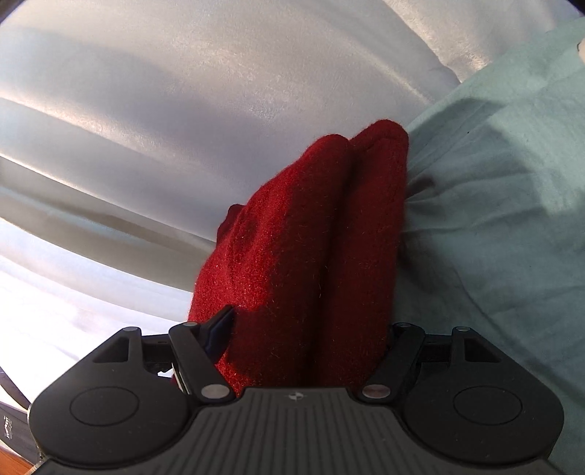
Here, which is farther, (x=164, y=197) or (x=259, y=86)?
(x=164, y=197)

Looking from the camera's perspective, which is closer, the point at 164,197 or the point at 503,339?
the point at 503,339

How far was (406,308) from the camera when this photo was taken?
0.151 metres

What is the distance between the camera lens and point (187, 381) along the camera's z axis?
6.1cm

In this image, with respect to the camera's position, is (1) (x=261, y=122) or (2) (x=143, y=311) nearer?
(1) (x=261, y=122)

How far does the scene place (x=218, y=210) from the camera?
0.384 m

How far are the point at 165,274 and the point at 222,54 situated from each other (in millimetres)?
406

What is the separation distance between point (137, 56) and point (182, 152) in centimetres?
13.6

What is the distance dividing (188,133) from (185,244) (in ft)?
0.732

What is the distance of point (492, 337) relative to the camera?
9.8 cm

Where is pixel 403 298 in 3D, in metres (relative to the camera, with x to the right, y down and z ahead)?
(0.064, 0.030, 0.156)

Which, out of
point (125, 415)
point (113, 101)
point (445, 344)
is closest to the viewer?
point (125, 415)

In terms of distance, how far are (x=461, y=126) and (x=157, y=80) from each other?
0.284 meters

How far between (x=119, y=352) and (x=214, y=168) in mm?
288

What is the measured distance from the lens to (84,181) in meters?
0.314

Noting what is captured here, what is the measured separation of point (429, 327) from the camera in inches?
5.24

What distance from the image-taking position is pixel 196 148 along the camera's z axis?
0.296m

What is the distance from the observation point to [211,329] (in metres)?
0.102

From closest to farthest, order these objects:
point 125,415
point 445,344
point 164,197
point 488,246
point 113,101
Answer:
point 125,415 → point 445,344 → point 488,246 → point 113,101 → point 164,197

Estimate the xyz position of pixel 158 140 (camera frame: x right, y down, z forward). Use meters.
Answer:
(-0.169, -0.132, 0.281)

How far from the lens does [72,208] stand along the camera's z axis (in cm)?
34.7

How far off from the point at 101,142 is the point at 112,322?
64.4 cm

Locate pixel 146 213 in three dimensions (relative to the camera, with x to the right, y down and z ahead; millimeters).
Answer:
(-244, -59, 390)
